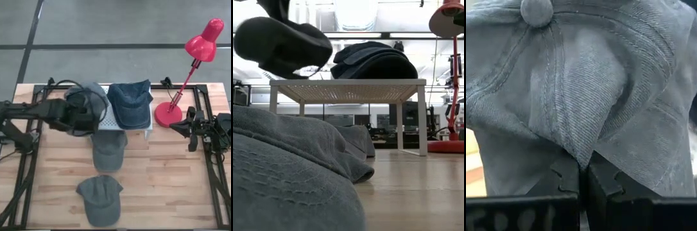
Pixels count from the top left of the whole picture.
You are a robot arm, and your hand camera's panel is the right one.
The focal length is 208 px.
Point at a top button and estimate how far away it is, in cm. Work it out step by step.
Pixel: (536, 9)
Edges: (520, 13), (553, 13)
Size in the image = 553 - 520 = 33 px
Actual size ≈ 1.7 cm
Distance = focal length · actual size / size in the image = 208 · 1.7 / 33 = 10.7 cm
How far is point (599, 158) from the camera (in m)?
0.087
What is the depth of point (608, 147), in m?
0.114
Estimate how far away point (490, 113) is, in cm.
11.1
